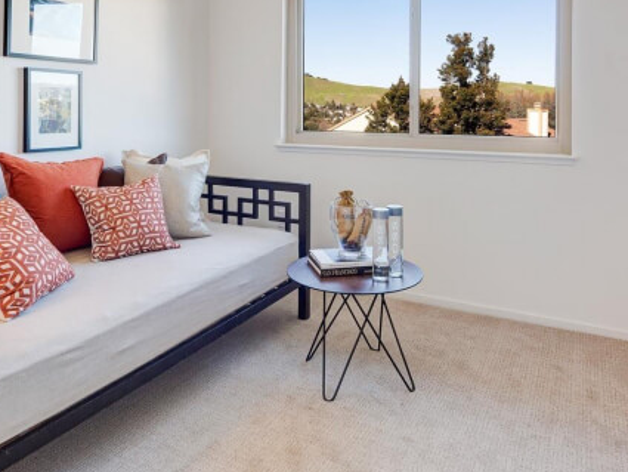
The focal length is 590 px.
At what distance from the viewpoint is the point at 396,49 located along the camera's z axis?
3870 mm

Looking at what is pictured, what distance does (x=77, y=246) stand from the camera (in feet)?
8.99

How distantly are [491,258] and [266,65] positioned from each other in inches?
79.2

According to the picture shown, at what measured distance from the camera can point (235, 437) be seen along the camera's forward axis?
2159 millimetres

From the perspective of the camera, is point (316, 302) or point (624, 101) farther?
point (316, 302)

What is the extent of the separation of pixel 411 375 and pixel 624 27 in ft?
6.77

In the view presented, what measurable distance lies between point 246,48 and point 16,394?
126 inches

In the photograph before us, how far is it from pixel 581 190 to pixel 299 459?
219 centimetres

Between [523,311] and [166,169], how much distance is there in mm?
2203

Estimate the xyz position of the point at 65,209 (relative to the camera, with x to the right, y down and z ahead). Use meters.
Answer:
(-1.15, -0.12, 2.67)

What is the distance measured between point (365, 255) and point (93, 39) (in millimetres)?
2028

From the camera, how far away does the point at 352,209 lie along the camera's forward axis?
2.64m

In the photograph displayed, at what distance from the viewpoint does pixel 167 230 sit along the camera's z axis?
9.57 ft

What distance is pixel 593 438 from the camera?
221cm

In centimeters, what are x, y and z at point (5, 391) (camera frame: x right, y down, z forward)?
(-82, 41, 152)

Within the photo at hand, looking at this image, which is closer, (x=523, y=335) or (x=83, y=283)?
(x=83, y=283)

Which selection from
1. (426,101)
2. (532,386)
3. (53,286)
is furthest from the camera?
(426,101)

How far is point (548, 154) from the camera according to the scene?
11.1 feet

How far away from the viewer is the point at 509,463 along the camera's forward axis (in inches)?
80.2

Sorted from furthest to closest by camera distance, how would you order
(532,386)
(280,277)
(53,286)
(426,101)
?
(426,101)
(280,277)
(532,386)
(53,286)

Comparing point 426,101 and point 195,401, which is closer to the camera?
point 195,401

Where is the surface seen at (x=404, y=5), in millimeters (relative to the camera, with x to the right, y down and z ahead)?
(575, -1483, 3814)

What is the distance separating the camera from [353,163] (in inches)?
154
